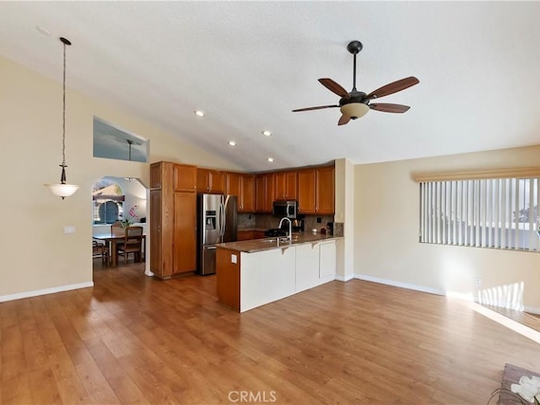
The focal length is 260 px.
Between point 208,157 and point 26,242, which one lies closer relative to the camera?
point 26,242

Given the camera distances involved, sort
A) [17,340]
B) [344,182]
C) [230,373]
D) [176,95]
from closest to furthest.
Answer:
[230,373] → [17,340] → [176,95] → [344,182]

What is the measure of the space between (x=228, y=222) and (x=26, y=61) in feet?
14.1

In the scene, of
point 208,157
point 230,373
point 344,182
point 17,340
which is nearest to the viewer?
point 230,373

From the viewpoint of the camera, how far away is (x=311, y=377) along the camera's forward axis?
7.66 ft

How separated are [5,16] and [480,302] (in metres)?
7.50

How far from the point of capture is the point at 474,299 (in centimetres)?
403

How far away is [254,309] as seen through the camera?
12.6 feet

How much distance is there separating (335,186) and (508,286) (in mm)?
3129

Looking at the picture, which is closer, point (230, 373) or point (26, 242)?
point (230, 373)

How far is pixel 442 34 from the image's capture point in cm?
221

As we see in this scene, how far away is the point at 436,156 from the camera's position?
4.41 meters

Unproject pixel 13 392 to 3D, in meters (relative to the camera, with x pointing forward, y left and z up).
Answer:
(2.20, 2.06, -1.53)

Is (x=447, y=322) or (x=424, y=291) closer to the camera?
(x=447, y=322)

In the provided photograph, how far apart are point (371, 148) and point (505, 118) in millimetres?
1811

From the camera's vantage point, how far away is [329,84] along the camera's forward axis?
85.2 inches

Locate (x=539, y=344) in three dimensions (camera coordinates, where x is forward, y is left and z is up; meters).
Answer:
(2.77, -2.93, -1.55)

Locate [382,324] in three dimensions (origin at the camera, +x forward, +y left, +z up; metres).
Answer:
(3.31, -1.44, -1.55)

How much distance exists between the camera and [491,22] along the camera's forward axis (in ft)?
6.67

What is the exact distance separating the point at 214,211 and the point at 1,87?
3.88 m

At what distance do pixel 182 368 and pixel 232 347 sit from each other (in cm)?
53

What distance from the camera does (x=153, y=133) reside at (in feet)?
18.8

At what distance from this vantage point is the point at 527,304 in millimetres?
3602
